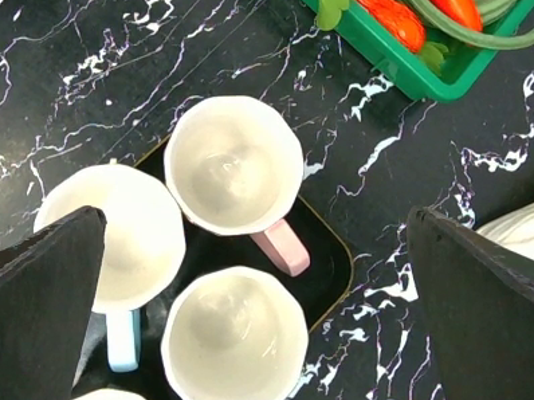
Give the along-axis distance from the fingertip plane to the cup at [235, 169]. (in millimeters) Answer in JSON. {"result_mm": 138}
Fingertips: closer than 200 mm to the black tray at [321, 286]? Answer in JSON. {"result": false}
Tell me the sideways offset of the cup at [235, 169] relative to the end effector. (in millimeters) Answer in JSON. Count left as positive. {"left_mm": 16}
